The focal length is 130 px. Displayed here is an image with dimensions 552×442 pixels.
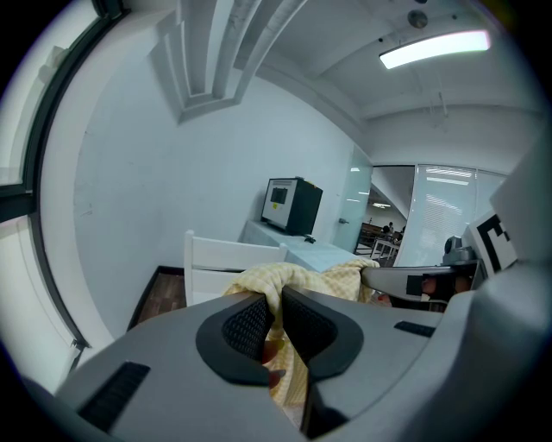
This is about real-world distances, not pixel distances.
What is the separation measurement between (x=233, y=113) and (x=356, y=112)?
2652 millimetres

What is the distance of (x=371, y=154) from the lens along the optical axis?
7.334 feet

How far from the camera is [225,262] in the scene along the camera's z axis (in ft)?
1.37

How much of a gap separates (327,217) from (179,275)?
215.4 cm

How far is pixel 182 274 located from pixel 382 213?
5.63 meters

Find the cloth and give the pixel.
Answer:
(290, 280)

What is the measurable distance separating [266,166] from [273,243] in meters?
0.97

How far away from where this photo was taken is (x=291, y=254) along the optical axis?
71.3 cm

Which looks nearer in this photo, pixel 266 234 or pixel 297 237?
pixel 266 234

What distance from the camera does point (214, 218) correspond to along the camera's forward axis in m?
1.31

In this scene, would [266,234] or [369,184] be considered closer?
[266,234]

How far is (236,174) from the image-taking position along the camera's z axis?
1.32m

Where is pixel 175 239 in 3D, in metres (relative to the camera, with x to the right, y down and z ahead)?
(-1.053, 0.187, 1.169)

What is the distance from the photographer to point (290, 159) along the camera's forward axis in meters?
1.54

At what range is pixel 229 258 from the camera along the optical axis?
420mm

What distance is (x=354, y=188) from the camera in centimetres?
213.7

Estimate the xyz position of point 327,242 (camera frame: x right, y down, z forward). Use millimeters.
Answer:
(868, 342, 2079)
